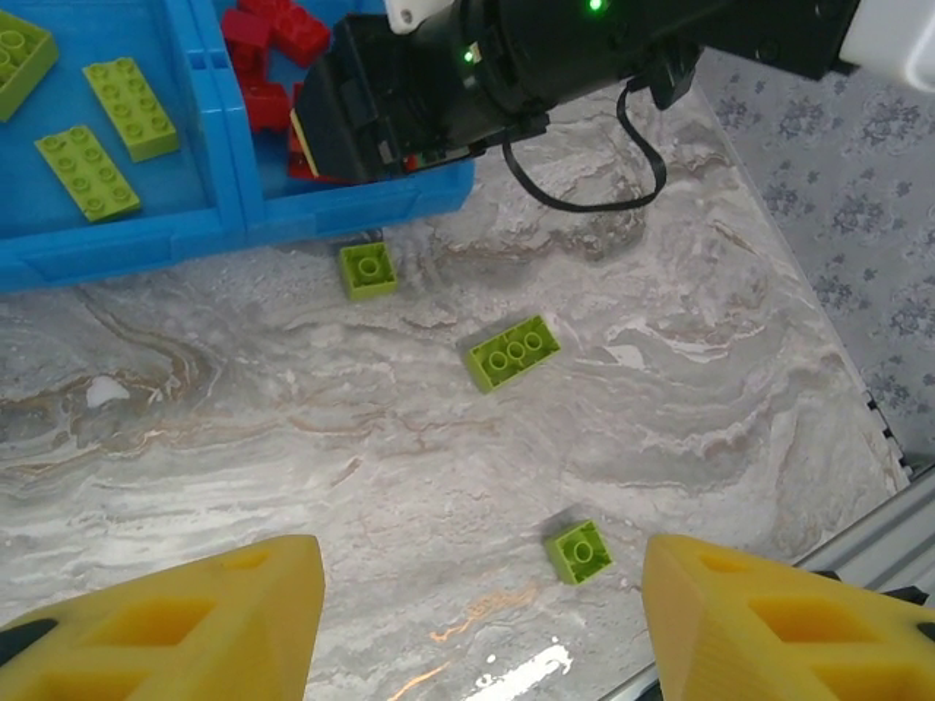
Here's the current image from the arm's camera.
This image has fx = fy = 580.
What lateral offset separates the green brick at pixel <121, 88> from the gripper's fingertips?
236 mm to the left
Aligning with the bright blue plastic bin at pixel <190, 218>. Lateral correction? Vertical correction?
166 mm to the left, 0 mm up
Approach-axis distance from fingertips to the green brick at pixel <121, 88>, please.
338 mm
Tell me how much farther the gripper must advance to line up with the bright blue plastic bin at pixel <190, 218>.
255 mm
